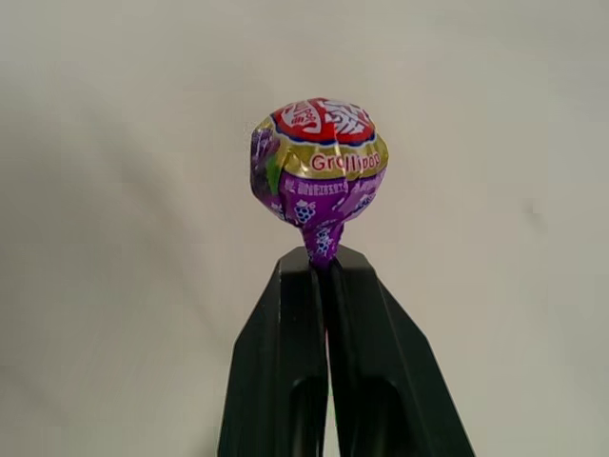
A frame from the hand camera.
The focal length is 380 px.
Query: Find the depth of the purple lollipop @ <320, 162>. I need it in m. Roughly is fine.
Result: I'd say 0.08m.
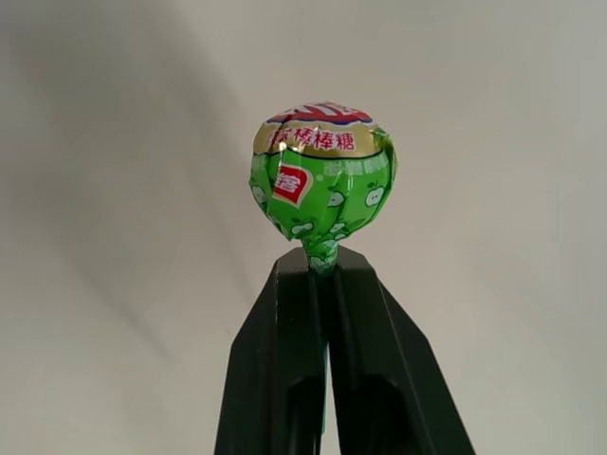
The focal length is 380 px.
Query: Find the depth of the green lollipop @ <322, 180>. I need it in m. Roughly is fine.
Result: I'd say 0.07m.
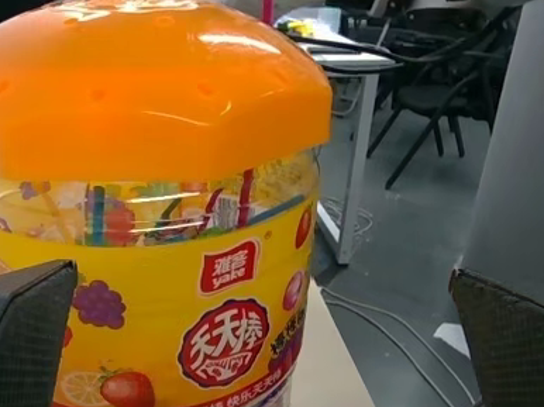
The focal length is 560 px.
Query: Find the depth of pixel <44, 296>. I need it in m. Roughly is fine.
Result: I'd say 0.08m.
